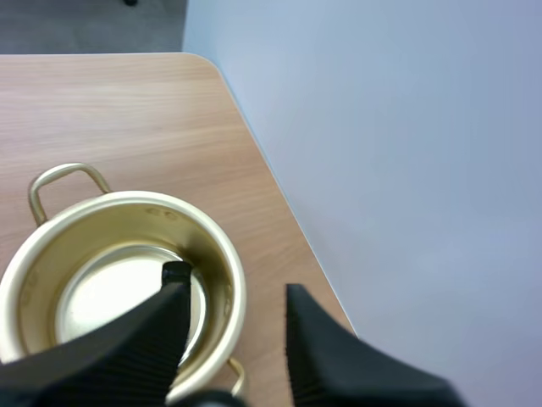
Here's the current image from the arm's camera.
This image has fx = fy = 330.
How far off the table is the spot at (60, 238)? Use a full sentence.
Relative to the table, the height of the spot at (60, 238) is 5.9 cm.
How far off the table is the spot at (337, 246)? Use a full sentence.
Relative to the table, the height of the spot at (337, 246) is 4.6 cm.
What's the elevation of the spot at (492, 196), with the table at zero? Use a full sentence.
Relative to the table, the height of the spot at (492, 196) is 21.1 cm.
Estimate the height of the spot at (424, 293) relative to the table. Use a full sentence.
Measured up from the table, the spot at (424, 293) is at 11.9 cm.
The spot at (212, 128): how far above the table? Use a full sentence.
Relative to the table, the height of the spot at (212, 128) is 0.0 cm.
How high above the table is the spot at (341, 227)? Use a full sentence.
The spot at (341, 227) is 6.8 cm above the table.
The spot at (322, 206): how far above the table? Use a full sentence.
Measured up from the table, the spot at (322, 206) is at 5.8 cm.
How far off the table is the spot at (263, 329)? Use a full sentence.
Relative to the table, the height of the spot at (263, 329) is 0.0 cm.
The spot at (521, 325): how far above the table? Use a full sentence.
Measured up from the table, the spot at (521, 325) is at 17.6 cm.
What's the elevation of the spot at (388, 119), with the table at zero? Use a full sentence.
The spot at (388, 119) is 18.3 cm above the table.
